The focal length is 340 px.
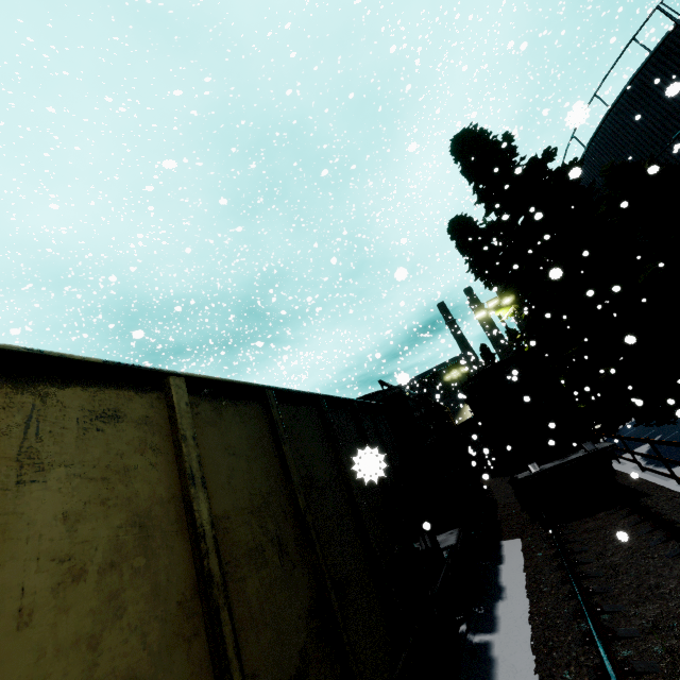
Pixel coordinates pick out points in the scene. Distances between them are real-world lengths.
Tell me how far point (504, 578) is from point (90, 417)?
9.55 metres

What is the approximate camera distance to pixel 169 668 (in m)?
1.70

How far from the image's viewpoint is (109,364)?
83.9 inches

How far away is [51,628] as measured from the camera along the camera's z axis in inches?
55.8

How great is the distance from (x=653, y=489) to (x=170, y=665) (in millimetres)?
13156

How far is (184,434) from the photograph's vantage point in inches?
93.4

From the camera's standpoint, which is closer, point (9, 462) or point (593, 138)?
point (9, 462)

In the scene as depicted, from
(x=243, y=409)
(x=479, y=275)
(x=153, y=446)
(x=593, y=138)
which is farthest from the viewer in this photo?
(x=479, y=275)

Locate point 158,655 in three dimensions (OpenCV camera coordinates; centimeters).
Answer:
(-90, 157, 169)

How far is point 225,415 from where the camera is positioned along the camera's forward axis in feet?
9.64

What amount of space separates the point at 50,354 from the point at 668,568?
29.6ft

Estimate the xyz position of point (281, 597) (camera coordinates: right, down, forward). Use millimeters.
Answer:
(-434, 1895, 2500)

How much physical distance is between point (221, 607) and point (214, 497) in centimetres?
65

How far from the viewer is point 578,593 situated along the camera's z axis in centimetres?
569

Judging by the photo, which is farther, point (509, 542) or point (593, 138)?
point (593, 138)

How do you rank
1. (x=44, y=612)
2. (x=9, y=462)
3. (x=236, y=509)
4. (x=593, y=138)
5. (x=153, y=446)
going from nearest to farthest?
(x=44, y=612), (x=9, y=462), (x=153, y=446), (x=236, y=509), (x=593, y=138)

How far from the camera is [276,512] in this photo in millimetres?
2896

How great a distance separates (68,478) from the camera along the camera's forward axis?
68.0 inches

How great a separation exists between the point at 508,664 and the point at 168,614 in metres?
5.90

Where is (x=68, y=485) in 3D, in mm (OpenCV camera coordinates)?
(-1368, 731, 1714)

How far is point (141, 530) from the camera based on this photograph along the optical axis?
191 centimetres

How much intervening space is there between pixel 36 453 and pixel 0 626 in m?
0.68

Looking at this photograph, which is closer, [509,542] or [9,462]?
[9,462]
